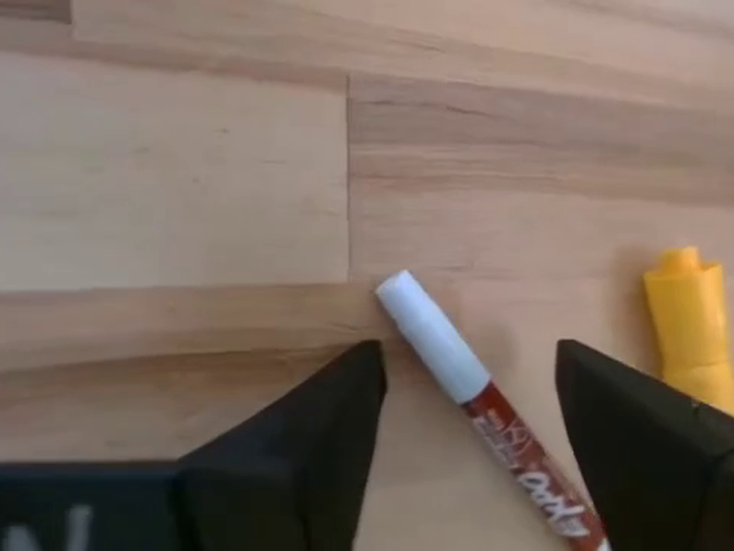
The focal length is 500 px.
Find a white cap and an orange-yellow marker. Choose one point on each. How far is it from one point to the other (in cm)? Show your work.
White cap: pixel (424, 323), depth ≈ 9.1 cm
Orange-yellow marker: pixel (685, 282), depth ≈ 10.2 cm
Difference across the image ≈ 5.5 cm
Depth difference = 10.2 - 9.1 = 1.1 cm
Distance = sqrt(difference across the image^2 + depth difference^2) = sqrt(5.5^2 + 1.1^2) = 5.6 cm
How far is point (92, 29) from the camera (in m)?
0.079
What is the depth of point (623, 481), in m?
0.078
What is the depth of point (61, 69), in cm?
7.9
